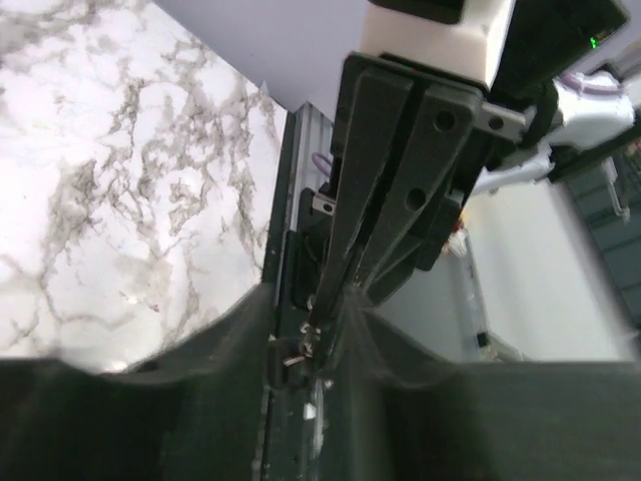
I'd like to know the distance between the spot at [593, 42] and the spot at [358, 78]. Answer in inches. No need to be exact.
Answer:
I'd say 5 in.
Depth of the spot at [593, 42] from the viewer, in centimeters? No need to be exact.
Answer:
Depth: 19 cm.
